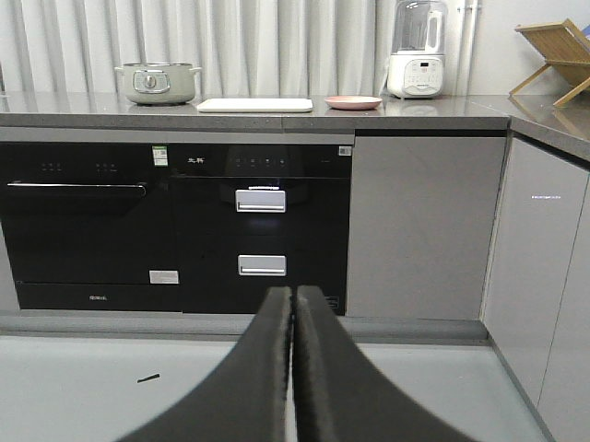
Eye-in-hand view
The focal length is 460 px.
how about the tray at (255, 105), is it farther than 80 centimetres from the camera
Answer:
yes
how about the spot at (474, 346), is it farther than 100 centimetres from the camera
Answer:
yes
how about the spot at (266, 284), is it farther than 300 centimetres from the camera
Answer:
no
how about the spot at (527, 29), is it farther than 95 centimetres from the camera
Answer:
yes
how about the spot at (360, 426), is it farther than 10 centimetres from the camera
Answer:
no
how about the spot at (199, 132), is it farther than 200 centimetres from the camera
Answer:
no
